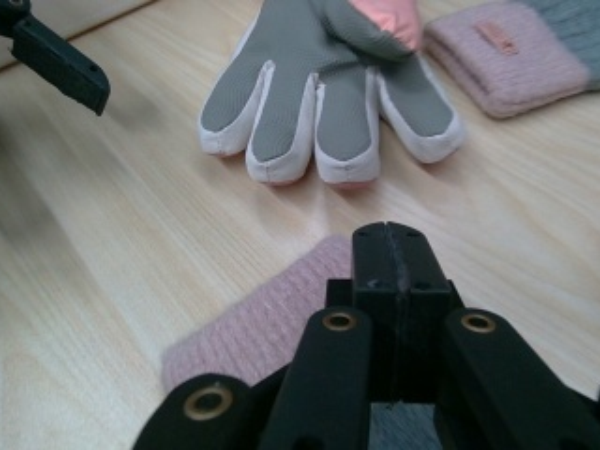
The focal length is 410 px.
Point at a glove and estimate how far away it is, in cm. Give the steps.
Location: (327, 64)
Opposite edges: (212, 92), (441, 92)
Apparent size = 441 − 212 = 229 px
Physical size ≈ 10.6 cm
Distance from the camera = focal length × physical size / apparent size = 410 × 10.6 / 229 = 19.0 cm
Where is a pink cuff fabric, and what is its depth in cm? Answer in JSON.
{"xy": [497, 49], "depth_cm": 20.8}
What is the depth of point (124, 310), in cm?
15.9
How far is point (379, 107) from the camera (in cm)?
18.9
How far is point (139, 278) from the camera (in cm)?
16.7
